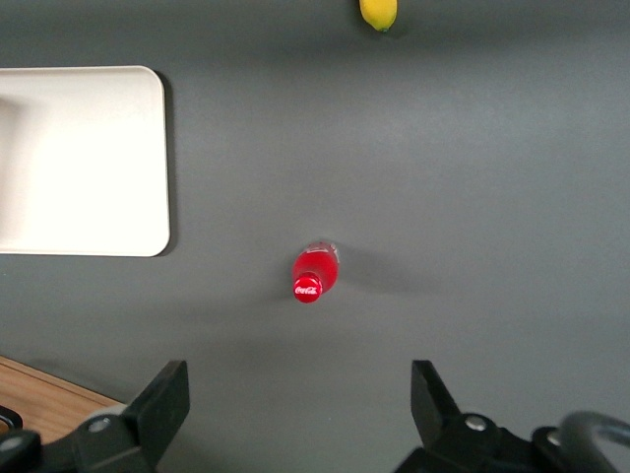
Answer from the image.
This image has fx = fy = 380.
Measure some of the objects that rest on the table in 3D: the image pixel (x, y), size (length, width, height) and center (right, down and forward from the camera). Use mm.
red Coca-Cola bottle: [314, 272]; [47, 41, 182]; [4, 33, 448] mm

